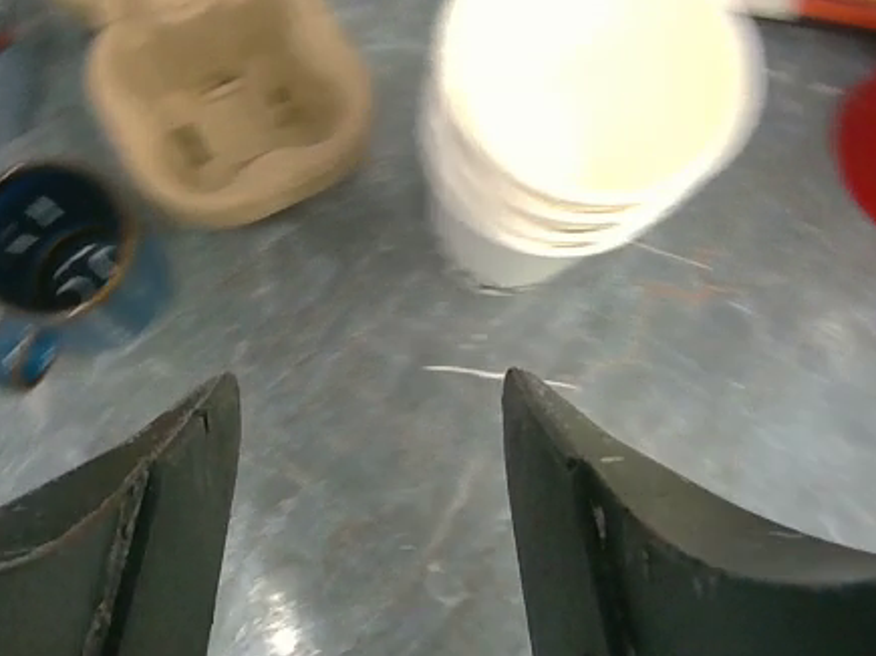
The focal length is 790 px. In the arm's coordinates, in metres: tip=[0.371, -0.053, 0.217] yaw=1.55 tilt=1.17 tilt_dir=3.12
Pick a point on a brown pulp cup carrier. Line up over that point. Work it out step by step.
Brown pulp cup carrier: at (230, 85)
Going straight down, the gripper lands at: (371, 468)
Offset right in the image ≈ -0.067 m
Offset up in the image ≈ 0.173 m
Image right, in the arm's axes = (cos(yaw), sin(yaw)) = (cos(1.55), sin(1.55)) = (0.021, 1.000)
Image up, in the arm's axes = (-sin(yaw), cos(yaw)) = (-1.000, 0.021)
Move = offset right · image right + offset up · image up = -0.067 · (0.021, 1.000) + 0.173 · (-1.000, 0.021) = (-0.174, -0.063) m
Target = tip + move = (0.371, -0.053) + (-0.174, -0.063) = (0.197, -0.116) m
Length of the move = √((-0.174)² + (-0.063)²) = 0.185 m
Lined up to begin with (within 0.02 m)? 0.185 ≥ 0.02, so no
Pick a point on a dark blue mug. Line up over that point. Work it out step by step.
Dark blue mug: at (59, 254)
Going straight down, the gripper lands at: (371, 468)
Offset right in the image ≈ -0.131 m
Offset up in the image ≈ 0.083 m
Image right, in the arm's axes = (cos(yaw), sin(yaw)) = (cos(1.55), sin(1.55)) = (0.021, 1.000)
Image up, in the arm's axes = (-sin(yaw), cos(yaw)) = (-1.000, 0.021)
Move = offset right · image right + offset up · image up = -0.131 · (0.021, 1.000) + 0.083 · (-1.000, 0.021) = (-0.086, -0.129) m
Target = tip + move = (0.371, -0.053) + (-0.086, -0.129) = (0.285, -0.182) m
Length of the move = √((-0.086)² + (-0.129)²) = 0.155 m
Lined up to begin with (within 0.02 m)? 0.155 ≥ 0.02, so no
